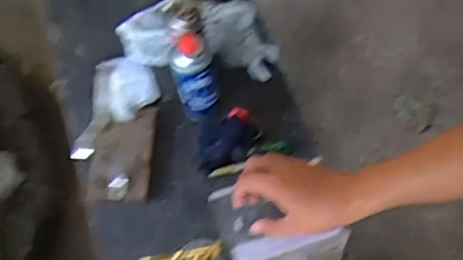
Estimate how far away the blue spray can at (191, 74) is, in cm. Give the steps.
Edge pixels: (183, 32), (203, 116)
Real span ≈ 14.8 cm
Span in the image = √((203 - 183)² + (116 - 32)²) = 86 px
Focal length ≈ 540 px
Depth = focal length · real span / span in the image = 540 · 14.8 / 86 = 92.9 cm
